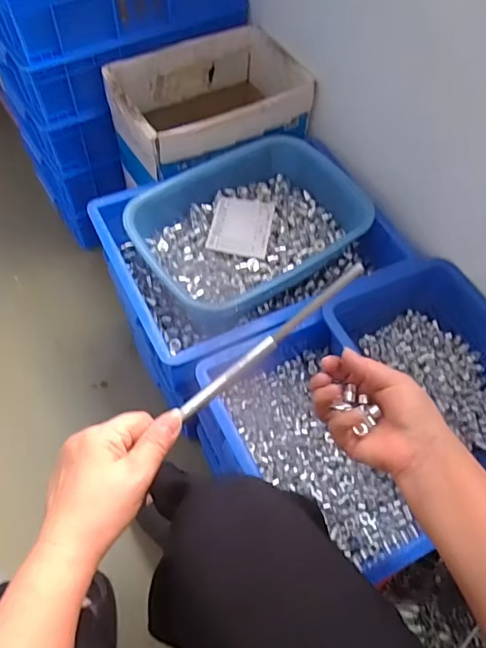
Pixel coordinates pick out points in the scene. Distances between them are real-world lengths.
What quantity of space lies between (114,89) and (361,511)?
70.3 cm

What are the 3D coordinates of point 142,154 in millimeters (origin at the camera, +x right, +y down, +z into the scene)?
(-162, -271, 794)

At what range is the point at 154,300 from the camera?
75.8 cm

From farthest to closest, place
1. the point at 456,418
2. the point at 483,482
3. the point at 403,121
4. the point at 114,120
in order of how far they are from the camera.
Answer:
the point at 114,120
the point at 403,121
the point at 456,418
the point at 483,482

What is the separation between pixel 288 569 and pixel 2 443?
0.667 meters

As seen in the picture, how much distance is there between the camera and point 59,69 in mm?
777

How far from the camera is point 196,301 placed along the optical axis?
0.679m

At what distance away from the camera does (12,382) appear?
0.910 metres

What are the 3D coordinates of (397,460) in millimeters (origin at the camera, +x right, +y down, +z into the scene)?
(130, 115, 417)

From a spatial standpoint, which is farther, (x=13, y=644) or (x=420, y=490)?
(x=420, y=490)

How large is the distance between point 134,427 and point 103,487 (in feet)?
0.172

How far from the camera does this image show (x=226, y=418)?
58.7 cm

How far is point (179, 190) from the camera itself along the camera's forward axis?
2.561 feet

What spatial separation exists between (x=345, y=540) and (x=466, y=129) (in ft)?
1.788

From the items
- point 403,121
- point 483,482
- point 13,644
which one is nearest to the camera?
point 13,644

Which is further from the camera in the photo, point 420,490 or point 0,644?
point 420,490

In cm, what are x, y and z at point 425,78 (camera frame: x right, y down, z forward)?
(25.1, -33.7, 68.1)

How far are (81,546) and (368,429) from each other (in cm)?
25.6

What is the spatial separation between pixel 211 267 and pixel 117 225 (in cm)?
15.1

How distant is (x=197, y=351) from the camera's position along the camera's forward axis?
63.2 centimetres

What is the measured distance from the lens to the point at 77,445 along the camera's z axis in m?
0.359

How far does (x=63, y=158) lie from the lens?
90.3cm

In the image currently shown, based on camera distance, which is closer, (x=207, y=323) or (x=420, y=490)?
(x=420, y=490)
